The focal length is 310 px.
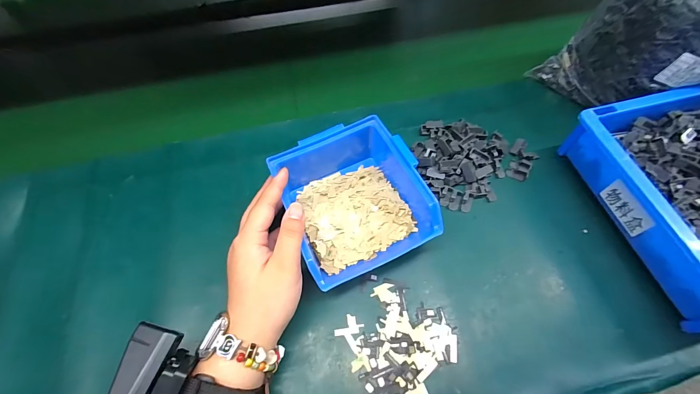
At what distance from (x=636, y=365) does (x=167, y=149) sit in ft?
1.717

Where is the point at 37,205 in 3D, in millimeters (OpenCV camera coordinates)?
(-375, 10, 371)

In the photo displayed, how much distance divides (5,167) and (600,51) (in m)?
0.722

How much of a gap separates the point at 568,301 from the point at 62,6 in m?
1.271

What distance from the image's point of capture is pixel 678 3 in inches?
10.39

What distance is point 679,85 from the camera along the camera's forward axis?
1.002ft

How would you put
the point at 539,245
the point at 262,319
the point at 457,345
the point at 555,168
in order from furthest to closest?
1. the point at 555,168
2. the point at 539,245
3. the point at 457,345
4. the point at 262,319

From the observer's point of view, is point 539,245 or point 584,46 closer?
point 539,245

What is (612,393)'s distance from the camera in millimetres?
254

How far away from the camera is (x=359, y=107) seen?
42.5cm

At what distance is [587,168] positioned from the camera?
0.327m

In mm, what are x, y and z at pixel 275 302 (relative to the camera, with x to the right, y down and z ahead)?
(-56, 79, 232)

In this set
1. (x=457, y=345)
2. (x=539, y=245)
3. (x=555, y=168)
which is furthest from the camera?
(x=555, y=168)

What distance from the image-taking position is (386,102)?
0.423 meters

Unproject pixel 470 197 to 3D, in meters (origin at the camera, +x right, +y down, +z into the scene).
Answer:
(0.130, 0.000, 0.335)

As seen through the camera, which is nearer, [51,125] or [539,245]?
[539,245]

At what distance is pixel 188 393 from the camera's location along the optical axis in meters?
0.205

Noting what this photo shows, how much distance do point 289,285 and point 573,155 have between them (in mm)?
329

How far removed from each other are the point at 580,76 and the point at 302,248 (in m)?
0.390

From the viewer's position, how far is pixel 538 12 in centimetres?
72.7

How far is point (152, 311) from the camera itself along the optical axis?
299 millimetres

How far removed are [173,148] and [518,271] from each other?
41.4 cm

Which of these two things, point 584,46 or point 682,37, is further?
point 584,46
